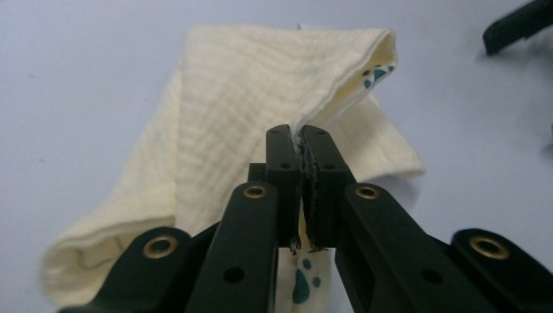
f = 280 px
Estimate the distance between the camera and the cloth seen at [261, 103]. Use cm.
17.0 cm
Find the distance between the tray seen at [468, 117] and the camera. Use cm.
tray not found
